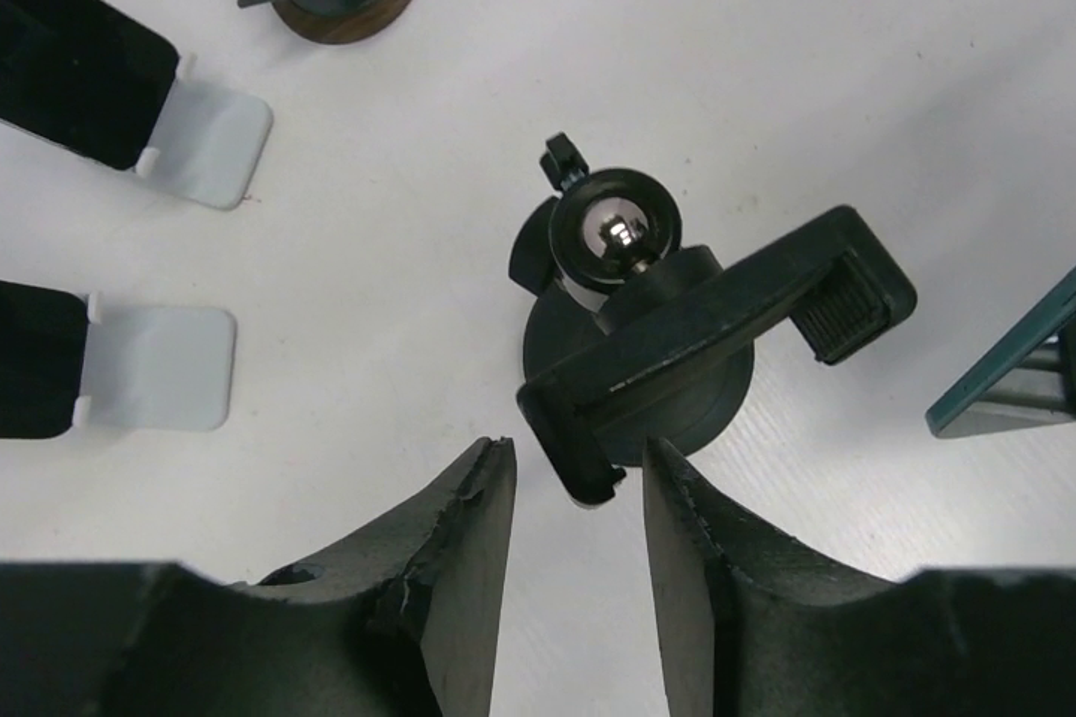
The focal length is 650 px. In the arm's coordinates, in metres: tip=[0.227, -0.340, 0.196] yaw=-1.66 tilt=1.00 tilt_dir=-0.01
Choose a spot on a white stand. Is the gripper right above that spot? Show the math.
White stand: pixel (159, 347)
Where the gripper would land: (577, 444)
Error right in the picture ≈ -0.257 m
Error up in the picture ≈ 0.051 m
Picture right, in the arm's axes = (cos(yaw), sin(yaw)) = (cos(-1.66), sin(-1.66)) = (-0.089, -0.996)
Picture up, in the arm's axes = (-sin(yaw), cos(yaw)) = (0.996, -0.089)
Move = error right · picture right + error up · picture up = -0.257 · (-0.089, -0.996) + 0.051 · (0.996, -0.089) = (0.074, 0.251) m
New position = tip + move = (0.227, -0.340) + (0.074, 0.251) = (0.301, -0.089) m
Length of the move = √(0.074² + 0.251²) = 0.262 m
Lined up (within 0.02 m)? 0.262 ≥ 0.02, so no
